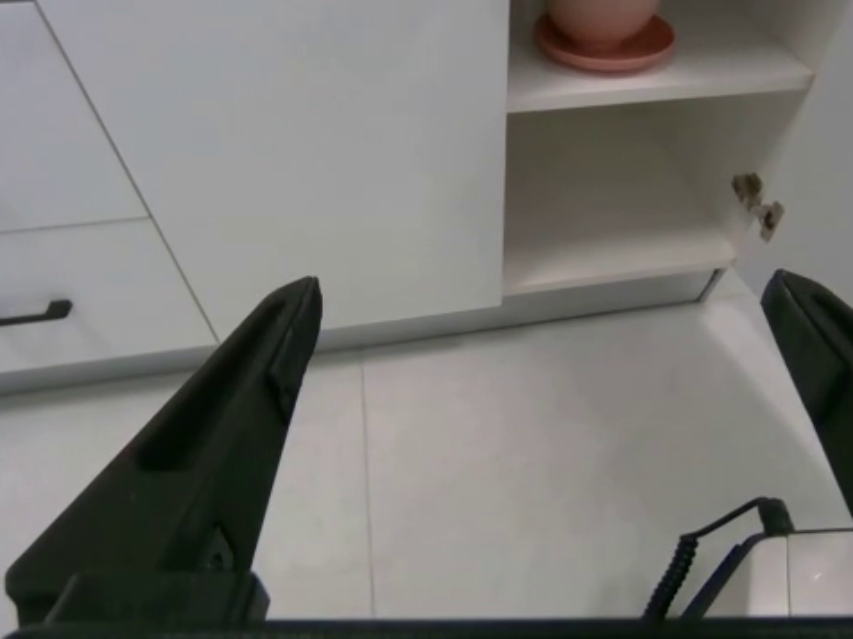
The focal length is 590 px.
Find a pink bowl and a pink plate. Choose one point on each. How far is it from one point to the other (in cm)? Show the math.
Pink bowl: pixel (597, 29), depth ≈ 67.7 cm
Pink plate: pixel (647, 45), depth ≈ 69.6 cm
Difference in the image plane ≈ 6.3 cm
Depth difference = 69.6 - 67.7 = 1.9 cm
Total distance = √(difference in the image plane² + depth difference²) = √(6.3² + 1.9²) = 6.6 cm
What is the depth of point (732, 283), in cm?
102.9
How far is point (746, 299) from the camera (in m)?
1.008
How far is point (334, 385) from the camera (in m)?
0.875
